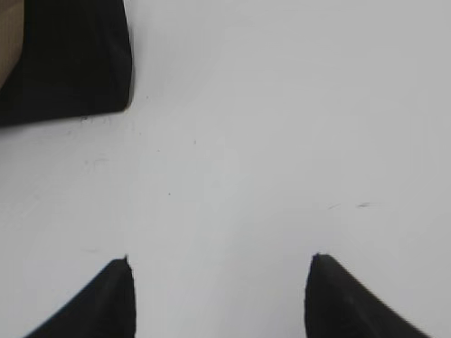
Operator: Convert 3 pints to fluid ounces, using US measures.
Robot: Three US pints equal 48 US fluid ounces.
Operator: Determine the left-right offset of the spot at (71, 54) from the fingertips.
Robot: Left 13.0 cm
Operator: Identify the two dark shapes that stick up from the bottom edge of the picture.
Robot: They are the two fingers of the gripper.
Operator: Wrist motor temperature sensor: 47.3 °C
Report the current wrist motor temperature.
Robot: 47.3 °C
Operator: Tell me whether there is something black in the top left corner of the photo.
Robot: Yes, there is a black object with a rounded corner in the top left.
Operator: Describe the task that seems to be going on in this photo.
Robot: The gripper is held open over a mostly bare white surface, but nothing is being grasped and the exact task isn't clear.
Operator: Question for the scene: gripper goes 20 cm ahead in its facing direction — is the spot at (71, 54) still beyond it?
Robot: Yes
